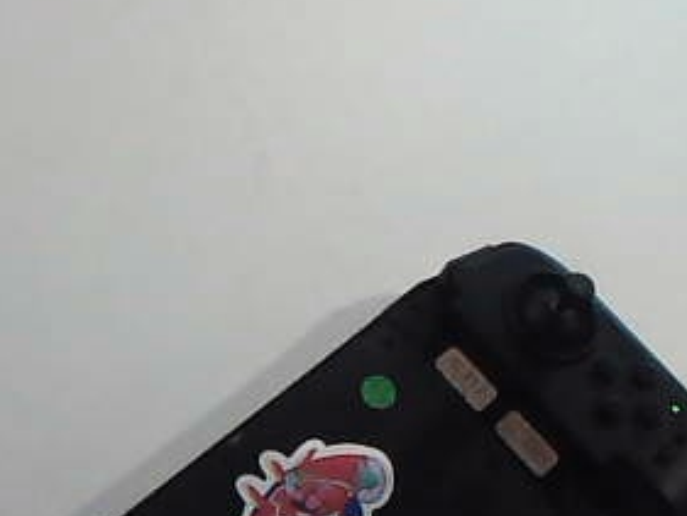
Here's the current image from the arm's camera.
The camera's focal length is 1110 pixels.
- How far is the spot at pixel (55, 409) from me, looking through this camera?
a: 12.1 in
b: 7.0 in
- a
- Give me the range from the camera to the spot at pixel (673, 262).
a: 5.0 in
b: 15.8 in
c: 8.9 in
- b
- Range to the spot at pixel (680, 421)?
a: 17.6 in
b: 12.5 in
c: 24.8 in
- b
